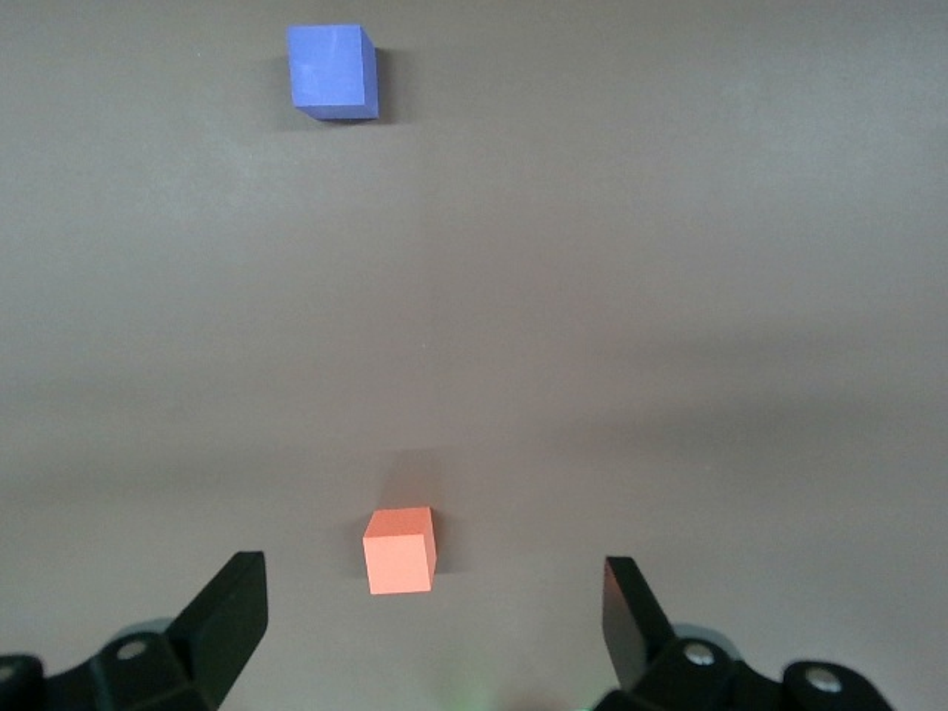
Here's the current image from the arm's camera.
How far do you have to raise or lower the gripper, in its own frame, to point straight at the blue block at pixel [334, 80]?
The TCP, moving up or down in gripper coordinates to center on the blue block at pixel [334, 80], needs to go 9.8 inches up.

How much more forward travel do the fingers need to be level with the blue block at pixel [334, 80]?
Depth-wise, along the approach, the blue block at pixel [334, 80] lies in front of the fingers by 13.1 inches.

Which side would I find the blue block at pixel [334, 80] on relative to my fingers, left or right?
Horizontally, the blue block at pixel [334, 80] is offset from the gripper to the left.

